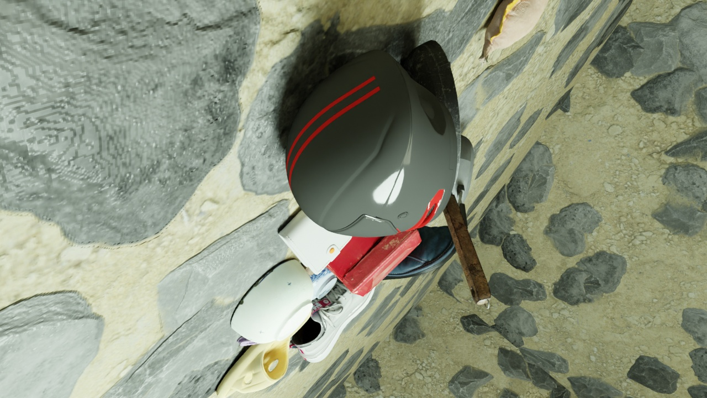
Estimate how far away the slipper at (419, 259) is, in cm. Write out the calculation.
Edges: (385, 277), (456, 250)
Actual span parallel to the image plane ≈ 14.7 cm
Span in pixels = √((456 − 385)² + (277 − 250)²) = 76 px
Focal length ≈ 510 px
Distance from the camera = focal length × actual span / span in pixels = 510 × 14.7 / 76 = 98.6 cm
